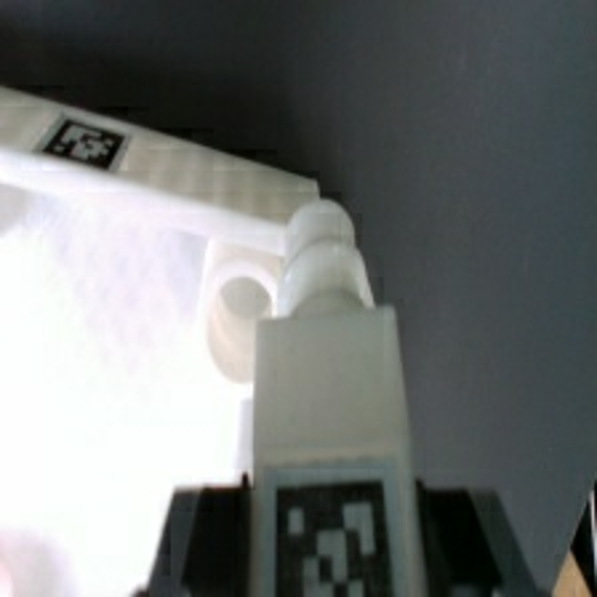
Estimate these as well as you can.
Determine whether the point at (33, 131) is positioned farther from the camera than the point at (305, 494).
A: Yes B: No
A

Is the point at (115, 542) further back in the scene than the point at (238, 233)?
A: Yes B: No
A

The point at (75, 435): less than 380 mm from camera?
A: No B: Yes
B

